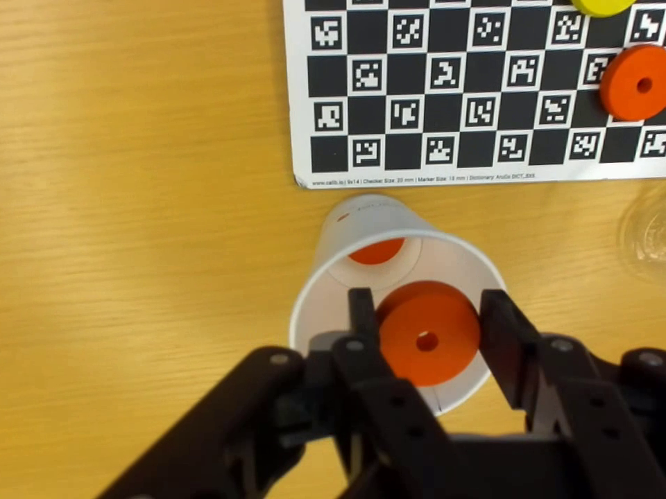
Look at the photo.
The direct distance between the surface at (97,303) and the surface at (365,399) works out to 26.2 cm.
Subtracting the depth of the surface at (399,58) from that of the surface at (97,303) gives 5.5 cm.
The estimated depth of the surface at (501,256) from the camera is 31.1 cm.
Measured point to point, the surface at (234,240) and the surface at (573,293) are 21.5 cm apart.
